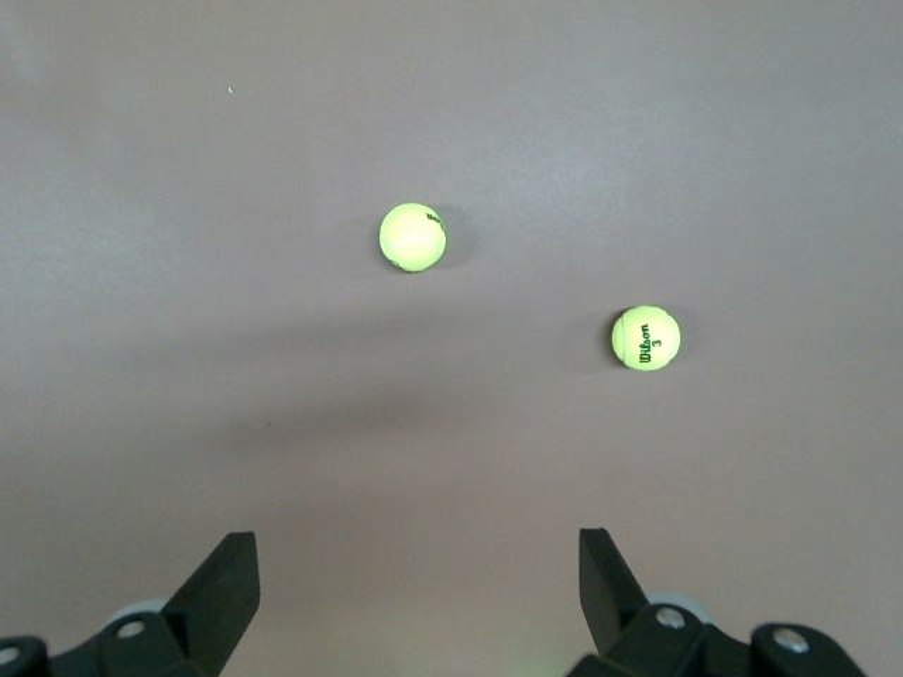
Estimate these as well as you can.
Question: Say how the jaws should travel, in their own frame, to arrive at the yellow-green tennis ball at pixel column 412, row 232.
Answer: left: 0.027 m / up: 0.122 m / forward: 0.384 m

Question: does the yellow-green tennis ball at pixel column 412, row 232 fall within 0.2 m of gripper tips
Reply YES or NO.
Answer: NO

